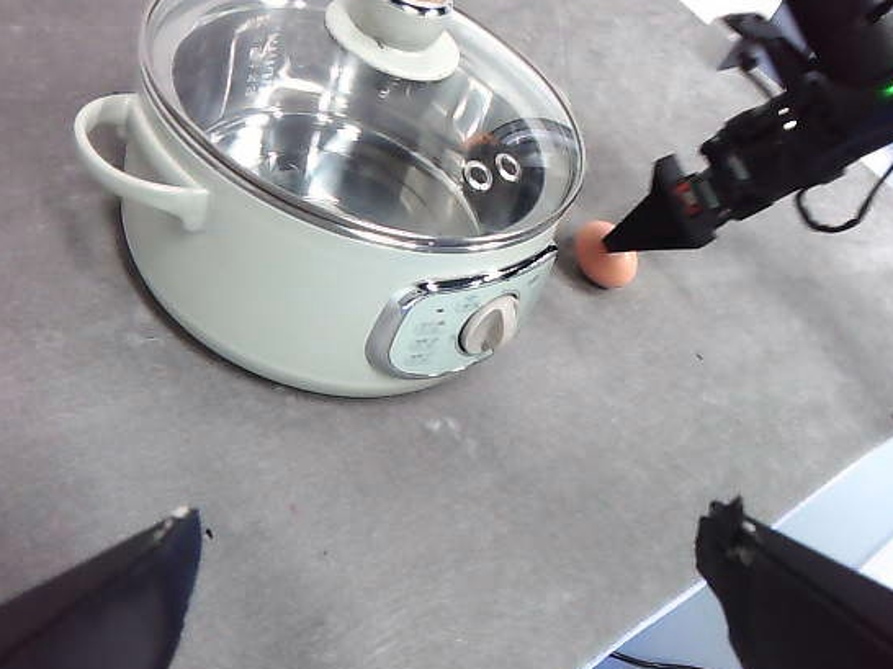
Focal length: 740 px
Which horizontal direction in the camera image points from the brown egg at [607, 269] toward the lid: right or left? Left.
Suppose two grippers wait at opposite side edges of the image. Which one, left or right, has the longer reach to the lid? Right.
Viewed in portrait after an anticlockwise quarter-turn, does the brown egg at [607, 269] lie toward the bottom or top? Top.
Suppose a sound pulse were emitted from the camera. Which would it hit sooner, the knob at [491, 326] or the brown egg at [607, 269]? The knob.
